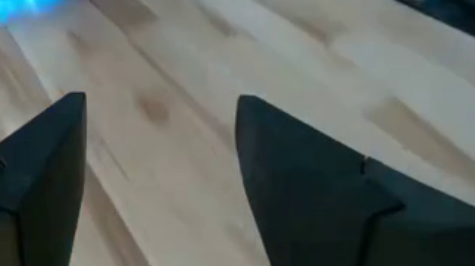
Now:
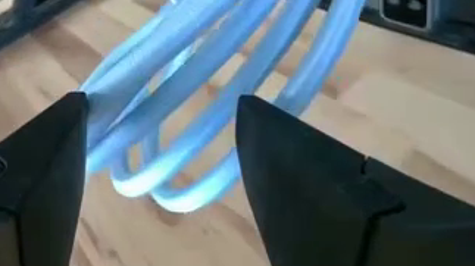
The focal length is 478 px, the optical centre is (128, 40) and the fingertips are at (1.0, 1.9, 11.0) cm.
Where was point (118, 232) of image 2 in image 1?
[107, 118]
